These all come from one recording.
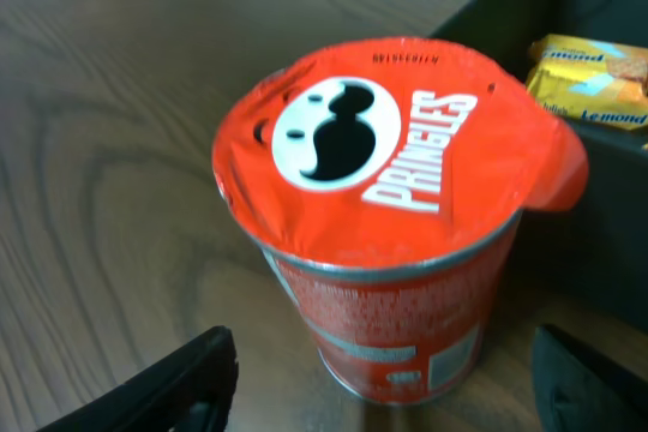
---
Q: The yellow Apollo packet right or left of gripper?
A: Right
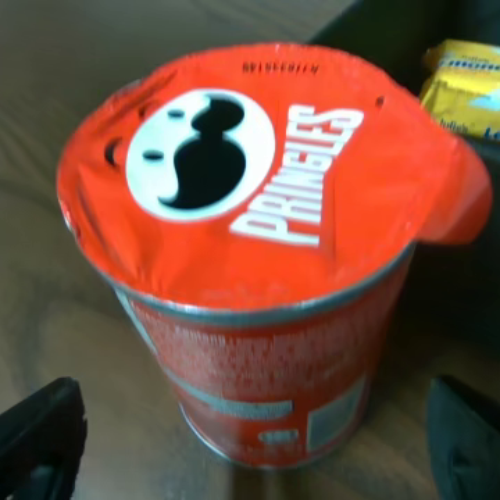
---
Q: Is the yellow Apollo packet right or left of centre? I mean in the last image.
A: Right
